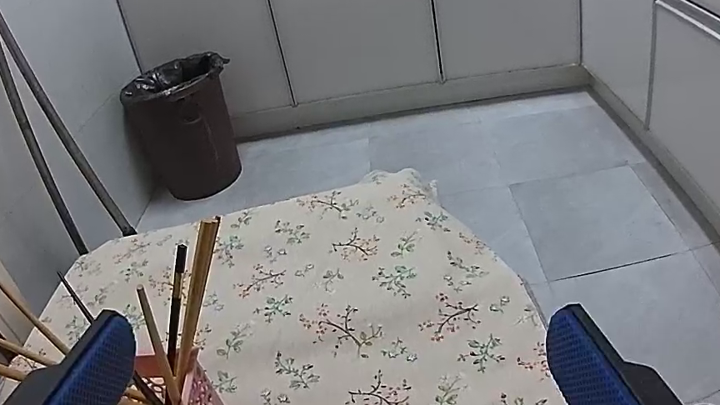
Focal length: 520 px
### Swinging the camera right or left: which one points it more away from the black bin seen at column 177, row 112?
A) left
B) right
B)

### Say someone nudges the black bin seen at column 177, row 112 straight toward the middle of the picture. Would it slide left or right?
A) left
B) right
B)

